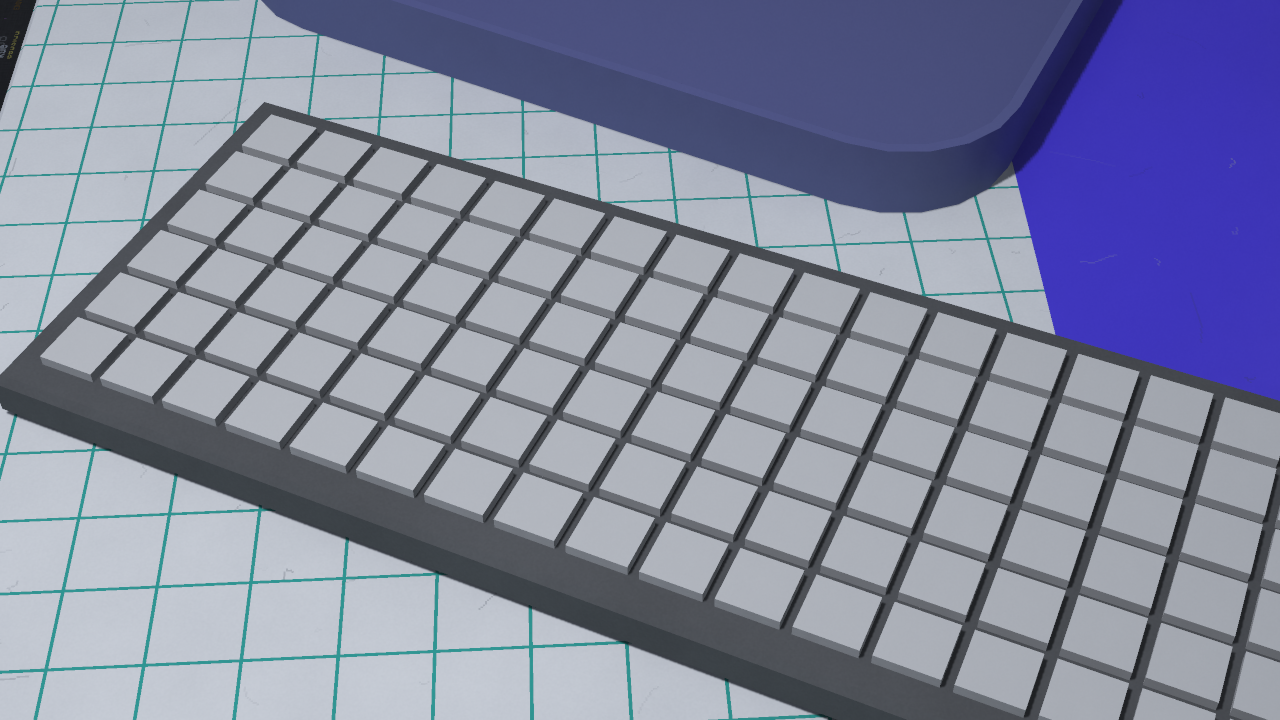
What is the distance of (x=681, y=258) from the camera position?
1.553 ft

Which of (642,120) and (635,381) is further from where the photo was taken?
(642,120)

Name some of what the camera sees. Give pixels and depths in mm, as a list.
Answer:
- keyboard (685,438): 428 mm

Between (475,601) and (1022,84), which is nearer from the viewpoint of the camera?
(475,601)

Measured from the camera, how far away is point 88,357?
0.447 meters

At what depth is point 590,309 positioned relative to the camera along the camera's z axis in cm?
46.2

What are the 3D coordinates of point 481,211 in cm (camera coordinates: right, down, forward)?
(-4.5, -4.2, 48.7)

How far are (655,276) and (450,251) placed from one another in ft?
0.188

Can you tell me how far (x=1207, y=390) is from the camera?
443 mm

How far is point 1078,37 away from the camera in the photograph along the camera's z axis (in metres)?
0.566

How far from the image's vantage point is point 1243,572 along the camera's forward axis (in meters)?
0.399

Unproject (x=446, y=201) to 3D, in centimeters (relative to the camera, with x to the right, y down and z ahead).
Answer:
(-5.5, -4.5, 49.0)

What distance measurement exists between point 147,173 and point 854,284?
0.220m

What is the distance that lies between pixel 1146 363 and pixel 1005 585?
0.088m

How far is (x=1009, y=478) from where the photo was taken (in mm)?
419

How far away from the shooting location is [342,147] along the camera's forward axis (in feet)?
1.663

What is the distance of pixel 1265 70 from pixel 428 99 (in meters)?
0.273

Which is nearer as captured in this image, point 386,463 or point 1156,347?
point 386,463
